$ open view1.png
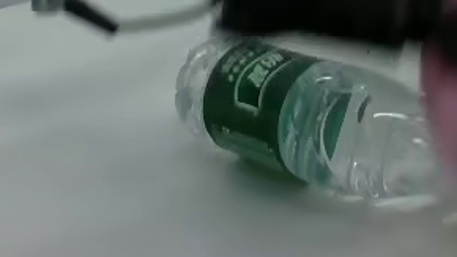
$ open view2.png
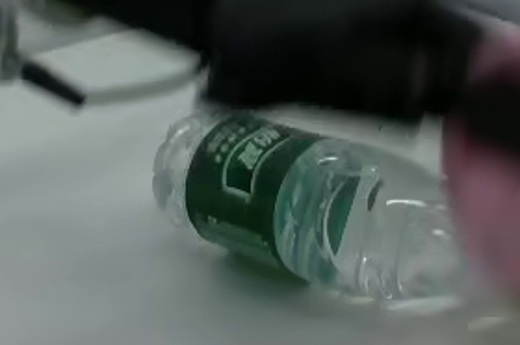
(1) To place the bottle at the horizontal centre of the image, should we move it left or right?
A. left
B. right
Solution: A
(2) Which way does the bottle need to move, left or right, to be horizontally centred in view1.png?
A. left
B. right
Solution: A
